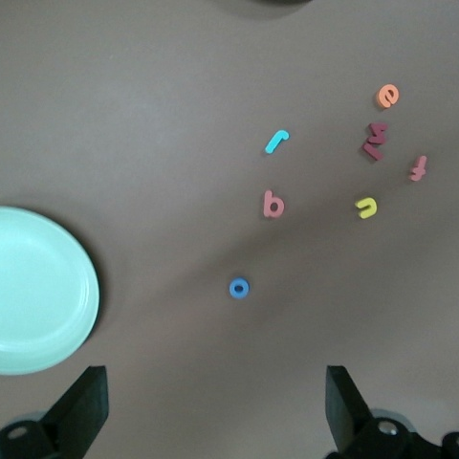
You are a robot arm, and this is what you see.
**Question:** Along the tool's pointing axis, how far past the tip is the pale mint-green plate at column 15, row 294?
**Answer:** roughly 26.5 cm

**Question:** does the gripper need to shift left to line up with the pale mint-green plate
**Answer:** yes

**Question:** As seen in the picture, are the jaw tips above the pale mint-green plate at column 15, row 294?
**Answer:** no

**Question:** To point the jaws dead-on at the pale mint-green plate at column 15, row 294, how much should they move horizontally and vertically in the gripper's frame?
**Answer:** left by 25.4 cm / down by 3.2 cm

